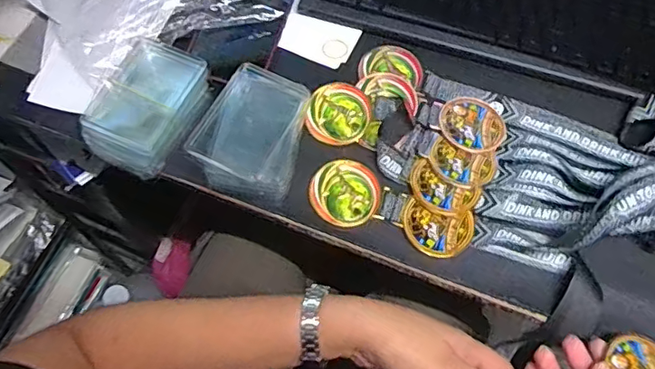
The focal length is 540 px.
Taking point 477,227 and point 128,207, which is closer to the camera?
point 477,227

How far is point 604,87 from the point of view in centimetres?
52.8

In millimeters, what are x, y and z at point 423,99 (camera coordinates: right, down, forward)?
(94, -83, 525)

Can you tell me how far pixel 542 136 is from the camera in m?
0.511

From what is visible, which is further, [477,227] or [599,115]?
[599,115]

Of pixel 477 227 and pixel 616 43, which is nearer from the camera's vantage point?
pixel 477 227

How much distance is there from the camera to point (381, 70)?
538 mm

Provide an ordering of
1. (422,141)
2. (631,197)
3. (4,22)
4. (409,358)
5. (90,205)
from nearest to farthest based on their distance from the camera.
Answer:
(409,358) → (631,197) → (422,141) → (4,22) → (90,205)

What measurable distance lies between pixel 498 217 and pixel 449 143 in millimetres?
82

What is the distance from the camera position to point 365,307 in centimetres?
37.3

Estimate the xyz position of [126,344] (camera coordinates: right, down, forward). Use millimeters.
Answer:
(-145, 115, 388)

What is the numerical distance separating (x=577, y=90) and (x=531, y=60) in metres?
0.054

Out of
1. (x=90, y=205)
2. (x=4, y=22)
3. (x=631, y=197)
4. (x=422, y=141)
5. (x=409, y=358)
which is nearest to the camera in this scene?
(x=409, y=358)

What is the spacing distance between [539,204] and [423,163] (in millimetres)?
108

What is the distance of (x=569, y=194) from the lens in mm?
475

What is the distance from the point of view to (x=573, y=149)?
1.661ft

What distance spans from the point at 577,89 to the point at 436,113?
0.144 m

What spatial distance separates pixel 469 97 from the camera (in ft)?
1.737

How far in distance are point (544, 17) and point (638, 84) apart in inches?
4.42

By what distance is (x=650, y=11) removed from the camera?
0.544m

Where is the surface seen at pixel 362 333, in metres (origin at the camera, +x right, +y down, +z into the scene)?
(0.023, 0.100, 0.362)

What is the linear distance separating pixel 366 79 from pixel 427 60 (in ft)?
0.222

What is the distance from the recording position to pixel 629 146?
509mm
